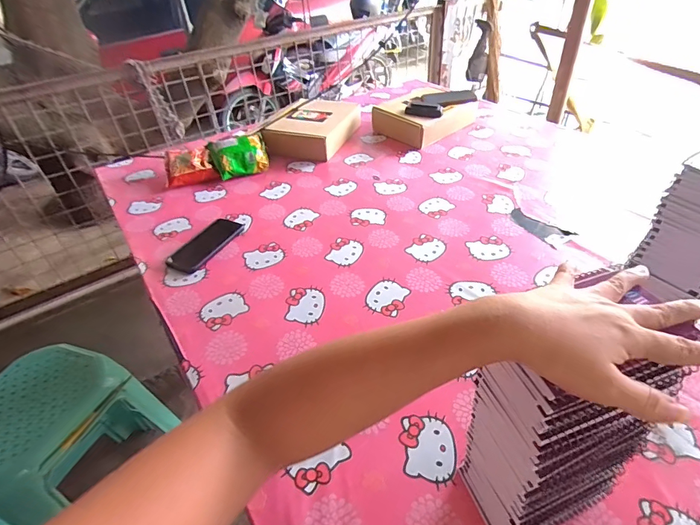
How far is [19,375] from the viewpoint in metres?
1.009

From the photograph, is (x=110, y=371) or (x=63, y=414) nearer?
(x=63, y=414)

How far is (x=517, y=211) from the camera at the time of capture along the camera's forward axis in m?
0.890

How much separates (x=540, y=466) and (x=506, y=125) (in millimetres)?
1185

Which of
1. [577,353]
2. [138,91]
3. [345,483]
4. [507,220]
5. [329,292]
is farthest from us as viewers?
[138,91]

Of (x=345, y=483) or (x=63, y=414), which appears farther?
(x=63, y=414)

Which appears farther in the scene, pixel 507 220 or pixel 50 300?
pixel 50 300

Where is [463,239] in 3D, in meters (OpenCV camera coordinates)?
(0.240, -0.048, 0.828)

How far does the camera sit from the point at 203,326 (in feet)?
2.314

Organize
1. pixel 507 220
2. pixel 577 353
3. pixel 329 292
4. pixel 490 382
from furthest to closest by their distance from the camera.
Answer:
1. pixel 507 220
2. pixel 329 292
3. pixel 490 382
4. pixel 577 353

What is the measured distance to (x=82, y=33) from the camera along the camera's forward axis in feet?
7.152

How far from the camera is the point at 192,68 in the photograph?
1250 mm

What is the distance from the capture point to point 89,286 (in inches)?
55.94

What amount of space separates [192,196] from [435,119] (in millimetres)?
698

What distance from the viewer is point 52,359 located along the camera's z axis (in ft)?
3.350

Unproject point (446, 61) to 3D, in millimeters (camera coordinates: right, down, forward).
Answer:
(432, -895, 1753)

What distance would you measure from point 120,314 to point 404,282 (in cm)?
119.9

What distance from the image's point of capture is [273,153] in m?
1.153

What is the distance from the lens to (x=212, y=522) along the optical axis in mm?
238

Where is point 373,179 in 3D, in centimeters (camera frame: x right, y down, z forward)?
(6.6, -21.9, 104.8)

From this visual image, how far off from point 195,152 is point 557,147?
3.316 feet

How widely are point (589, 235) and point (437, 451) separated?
0.577 metres

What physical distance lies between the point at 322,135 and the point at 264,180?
202mm
